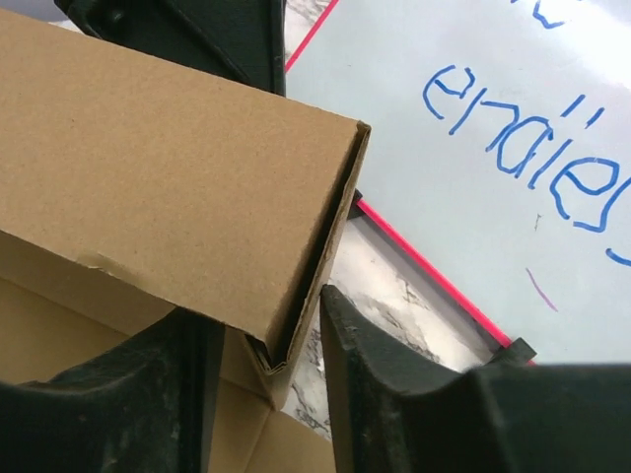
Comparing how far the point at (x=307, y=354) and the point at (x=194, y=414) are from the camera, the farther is the point at (x=307, y=354).
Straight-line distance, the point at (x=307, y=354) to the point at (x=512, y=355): 4.9 in.
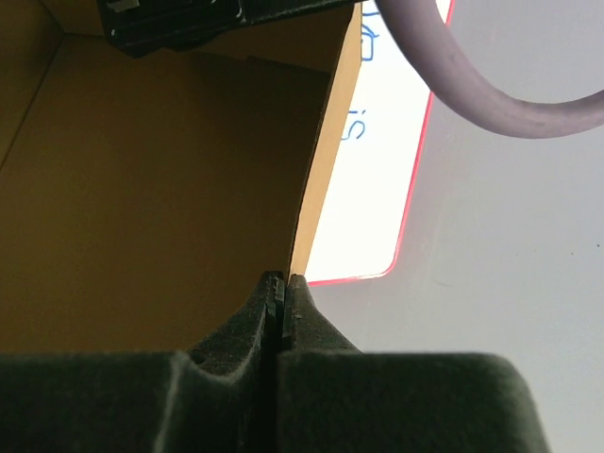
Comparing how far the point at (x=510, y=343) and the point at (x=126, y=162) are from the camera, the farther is the point at (x=510, y=343).
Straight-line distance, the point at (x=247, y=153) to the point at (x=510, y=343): 18.8 in.
